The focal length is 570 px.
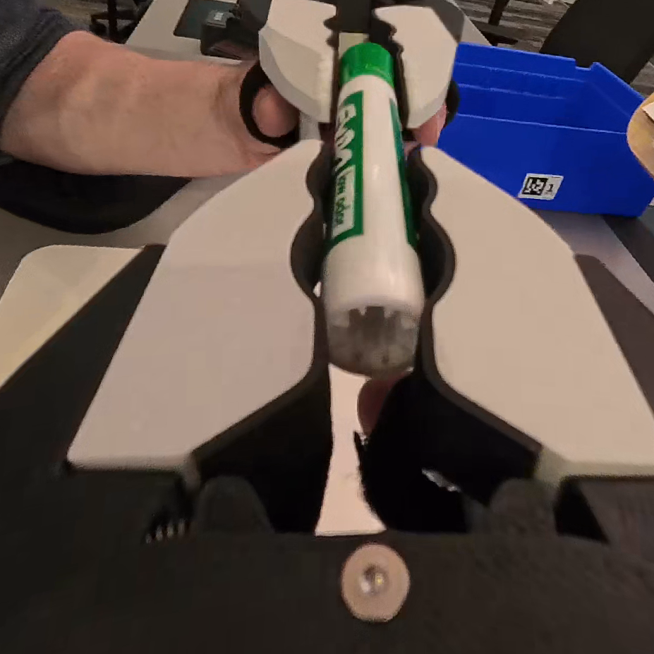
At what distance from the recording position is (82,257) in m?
0.42

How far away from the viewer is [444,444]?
0.255 ft

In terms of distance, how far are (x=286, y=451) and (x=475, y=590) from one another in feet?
0.10

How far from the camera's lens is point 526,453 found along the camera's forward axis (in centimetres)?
6.8

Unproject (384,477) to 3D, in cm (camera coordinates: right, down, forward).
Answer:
(3.3, 7.3, 32.1)

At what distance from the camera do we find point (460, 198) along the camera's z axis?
0.10 meters

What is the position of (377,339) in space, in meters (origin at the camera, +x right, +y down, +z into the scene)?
(0.009, 0.001, 0.094)

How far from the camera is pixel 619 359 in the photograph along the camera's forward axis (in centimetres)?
7.6

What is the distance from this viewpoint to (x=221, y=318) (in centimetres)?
8.4

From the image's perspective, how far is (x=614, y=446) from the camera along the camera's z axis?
6.8 cm

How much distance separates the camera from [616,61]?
1.15 metres

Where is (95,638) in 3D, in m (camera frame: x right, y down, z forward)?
(-0.018, 0.024, 0.055)

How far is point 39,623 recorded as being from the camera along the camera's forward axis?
5.6 cm
